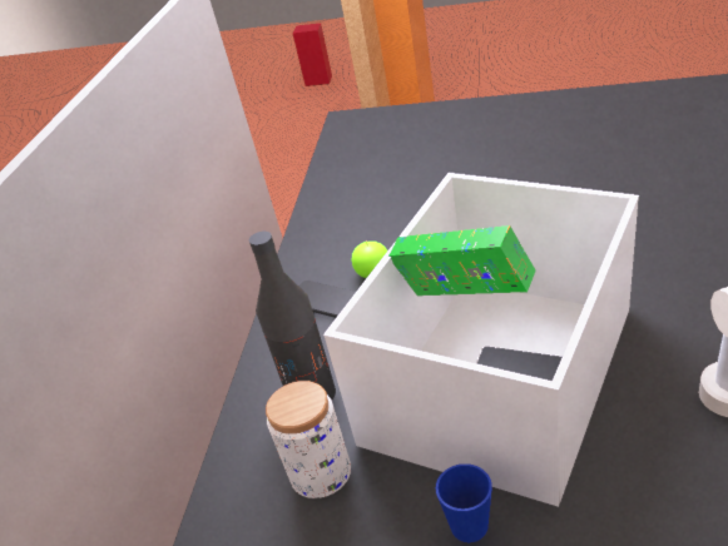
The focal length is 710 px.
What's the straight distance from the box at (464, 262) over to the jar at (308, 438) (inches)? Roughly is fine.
12 inches.

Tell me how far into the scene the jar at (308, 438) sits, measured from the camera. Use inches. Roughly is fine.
35 inches.

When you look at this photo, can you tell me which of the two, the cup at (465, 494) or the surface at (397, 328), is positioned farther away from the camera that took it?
The surface at (397, 328).

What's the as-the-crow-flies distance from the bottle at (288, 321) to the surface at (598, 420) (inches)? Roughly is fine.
18 inches.

